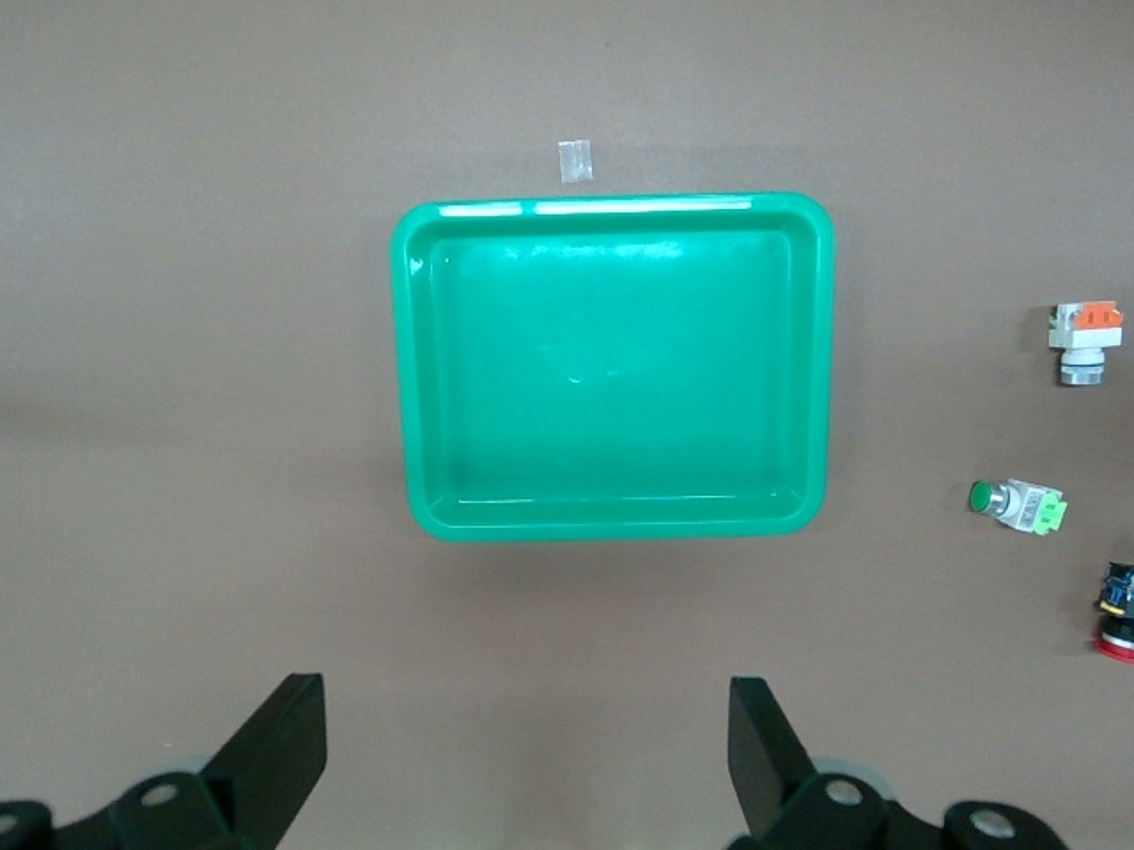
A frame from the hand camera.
Question: Before the grasp: does the green tray seen at [615, 358] fit within a 70 cm grip aperture? (yes/no)
Answer: Yes.

